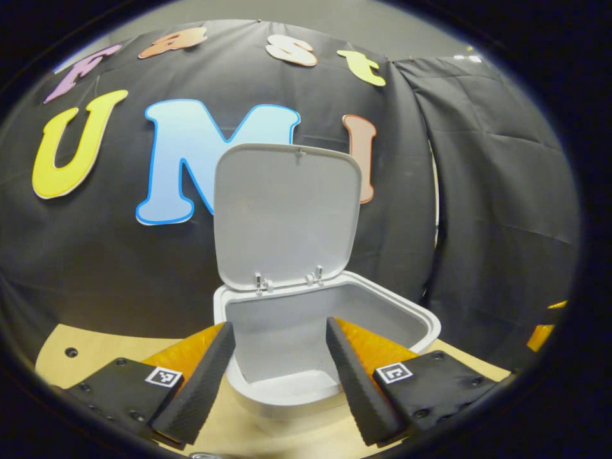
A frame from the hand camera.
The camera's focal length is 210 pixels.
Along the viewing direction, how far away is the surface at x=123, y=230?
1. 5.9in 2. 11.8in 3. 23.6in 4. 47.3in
2
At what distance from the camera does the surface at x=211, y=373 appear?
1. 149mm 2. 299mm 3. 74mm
3
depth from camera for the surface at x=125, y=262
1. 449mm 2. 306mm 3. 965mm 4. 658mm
2
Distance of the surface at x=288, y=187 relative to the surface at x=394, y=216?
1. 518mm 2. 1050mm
1
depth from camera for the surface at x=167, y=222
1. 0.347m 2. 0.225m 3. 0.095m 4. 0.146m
1
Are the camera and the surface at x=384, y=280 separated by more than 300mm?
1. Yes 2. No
1
